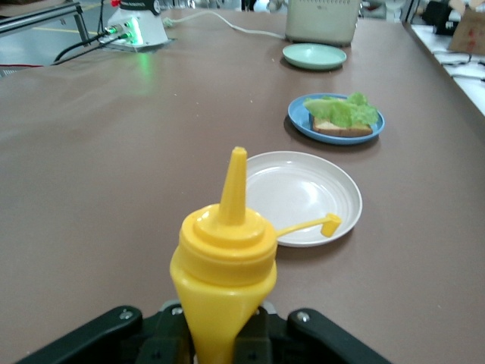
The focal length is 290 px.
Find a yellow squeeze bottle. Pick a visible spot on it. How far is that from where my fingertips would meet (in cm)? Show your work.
Where the fingertips would meet: pixel (225, 290), depth ≈ 16.4 cm
Yellow squeeze bottle: pixel (223, 265), depth ≈ 9.8 cm
Forward = object depth − fingertip depth = 9.8 − 16.4 = -6.6 cm
Right of the fingertips ≈ 0.4 cm
Down from the fingertips ≈ -3.2 cm
Straight-line distance = √(forward² + right² + down²) = √((-6.6)² + 0.4² + (-3.2)²) = 7.3 cm
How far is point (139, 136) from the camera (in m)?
0.58
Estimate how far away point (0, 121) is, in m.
0.61
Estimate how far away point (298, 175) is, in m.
0.49
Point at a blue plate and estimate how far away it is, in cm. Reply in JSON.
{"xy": [297, 111], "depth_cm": 63.2}
